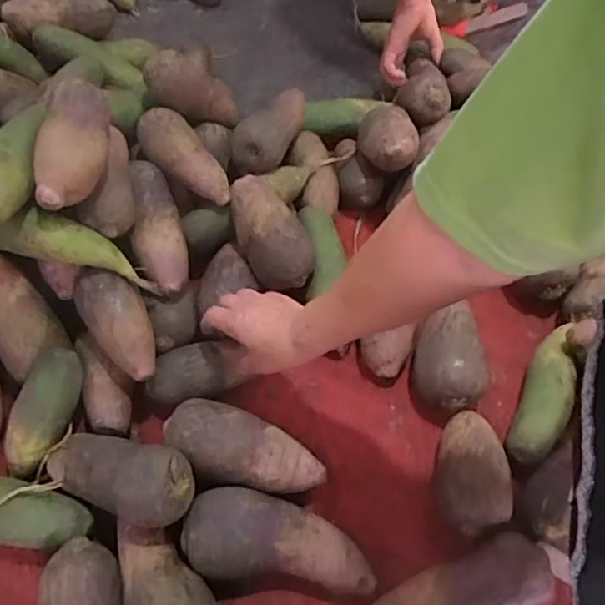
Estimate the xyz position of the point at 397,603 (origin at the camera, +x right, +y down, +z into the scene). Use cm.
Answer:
(8.4, 26.7, 49.2)

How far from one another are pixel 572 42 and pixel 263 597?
0.510 metres

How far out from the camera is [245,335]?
53.1cm

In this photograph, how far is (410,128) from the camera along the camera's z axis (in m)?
0.701

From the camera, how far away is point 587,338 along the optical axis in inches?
24.69

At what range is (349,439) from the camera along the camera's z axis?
0.613m

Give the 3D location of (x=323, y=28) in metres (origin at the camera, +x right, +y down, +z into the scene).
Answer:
(0.037, -0.500, 1.031)

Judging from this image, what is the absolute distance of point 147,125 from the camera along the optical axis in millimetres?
656

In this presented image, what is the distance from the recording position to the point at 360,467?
0.595m

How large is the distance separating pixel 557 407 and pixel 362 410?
0.204m

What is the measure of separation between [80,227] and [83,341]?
0.417 feet

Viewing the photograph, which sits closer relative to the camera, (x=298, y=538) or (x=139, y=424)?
(x=298, y=538)

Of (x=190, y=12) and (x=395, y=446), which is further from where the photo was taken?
(x=190, y=12)

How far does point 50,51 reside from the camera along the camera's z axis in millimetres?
814

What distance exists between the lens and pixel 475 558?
1.679 ft

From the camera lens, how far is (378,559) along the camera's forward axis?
0.544 m

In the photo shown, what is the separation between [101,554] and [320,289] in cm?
36.7

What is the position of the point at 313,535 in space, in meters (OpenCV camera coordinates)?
(0.010, 0.217, 0.514)

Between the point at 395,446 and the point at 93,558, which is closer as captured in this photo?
the point at 93,558

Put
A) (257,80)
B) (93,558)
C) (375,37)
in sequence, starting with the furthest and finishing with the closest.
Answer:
(375,37) → (257,80) → (93,558)

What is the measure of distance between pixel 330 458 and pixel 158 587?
0.708ft

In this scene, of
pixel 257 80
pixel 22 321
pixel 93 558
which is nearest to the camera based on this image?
pixel 93 558

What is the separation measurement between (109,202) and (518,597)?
0.543 metres
